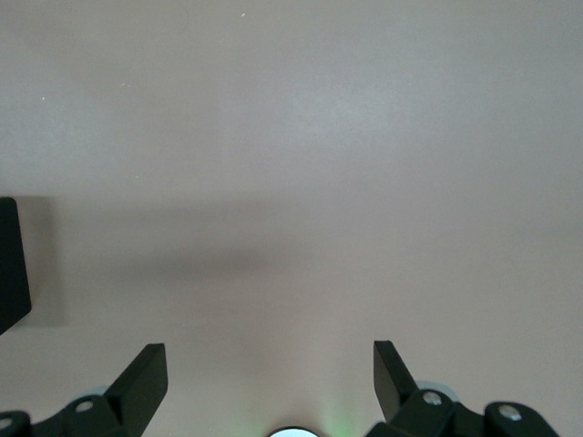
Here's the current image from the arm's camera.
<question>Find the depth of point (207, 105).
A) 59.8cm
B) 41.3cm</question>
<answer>A) 59.8cm</answer>
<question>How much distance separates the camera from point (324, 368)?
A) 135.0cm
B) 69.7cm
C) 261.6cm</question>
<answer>B) 69.7cm</answer>
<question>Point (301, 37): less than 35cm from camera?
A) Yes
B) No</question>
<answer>B) No</answer>
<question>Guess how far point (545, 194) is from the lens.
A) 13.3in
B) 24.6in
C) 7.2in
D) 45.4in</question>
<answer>B) 24.6in</answer>
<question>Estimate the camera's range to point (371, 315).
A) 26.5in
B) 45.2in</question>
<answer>A) 26.5in</answer>
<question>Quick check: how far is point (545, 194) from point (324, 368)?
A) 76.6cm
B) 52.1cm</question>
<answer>B) 52.1cm</answer>
